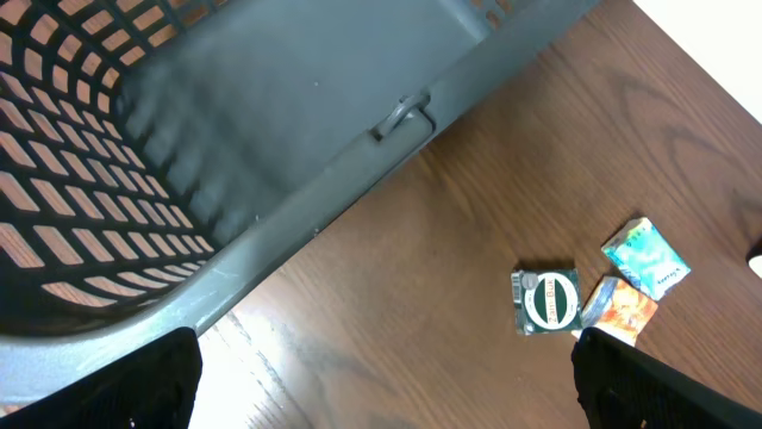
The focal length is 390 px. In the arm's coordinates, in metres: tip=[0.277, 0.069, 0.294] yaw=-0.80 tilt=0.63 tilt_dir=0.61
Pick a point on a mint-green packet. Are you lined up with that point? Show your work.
Mint-green packet: at (638, 250)
Where the gripper would land if it went straight down: (347, 298)
Offset right in the picture ≈ 0.293 m
Offset up in the picture ≈ 0.051 m
Picture right, in the arm's axes = (cos(yaw), sin(yaw)) = (cos(-0.80), sin(-0.80)) = (0.697, -0.717)
Picture up, in the arm's axes = (-sin(yaw), cos(yaw)) = (0.717, 0.697)
Move = offset right × picture right + offset up × picture up = 0.293 × (0.697, -0.717) + 0.051 × (0.717, 0.697) = (0.241, -0.175) m
Goal = tip + move = (0.277, 0.069) + (0.241, -0.175) = (0.518, -0.106) m
Length of the move = √(0.241² + (-0.175)²) = 0.298 m
Lined up (within 0.02 m)? 0.298 ≥ 0.02, so no
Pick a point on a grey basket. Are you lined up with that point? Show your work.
Grey basket: at (197, 138)
Where the gripper would land if it went straight down: (347, 298)
Offset right in the picture ≈ -0.156 m
Offset up in the picture ≈ 0.158 m
Picture right, in the arm's axes = (cos(yaw), sin(yaw)) = (cos(-0.80), sin(-0.80)) = (0.697, -0.717)
Picture up, in the arm's axes = (-sin(yaw), cos(yaw)) = (0.717, 0.697)
Move = offset right × picture right + offset up × picture up = -0.156 × (0.697, -0.717) + 0.158 × (0.717, 0.697) = (0.005, 0.222) m
Goal = tip + move = (0.277, 0.069) + (0.005, 0.222) = (0.282, 0.291) m
Length of the move = √(0.005² + 0.222²) = 0.222 m
Lined up (within 0.02 m)? 0.222 ≥ 0.02, so no
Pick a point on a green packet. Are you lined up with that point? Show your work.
Green packet: at (545, 290)
Where the gripper would land if it went straight down: (347, 298)
Offset right in the picture ≈ 0.196 m
Offset up in the picture ≈ 0.011 m
Picture right, in the arm's axes = (cos(yaw), sin(yaw)) = (cos(-0.80), sin(-0.80)) = (0.697, -0.717)
Picture up, in the arm's axes = (-sin(yaw), cos(yaw)) = (0.717, 0.697)
Move = offset right × picture right + offset up × picture up = 0.196 × (0.697, -0.717) + 0.011 × (0.717, 0.697) = (0.144, -0.133) m
Goal = tip + move = (0.277, 0.069) + (0.144, -0.133) = (0.421, -0.064) m
Length of the move = √(0.144² + (-0.133)²) = 0.196 m
Lined up (within 0.02 m)? 0.196 ≥ 0.02, so no
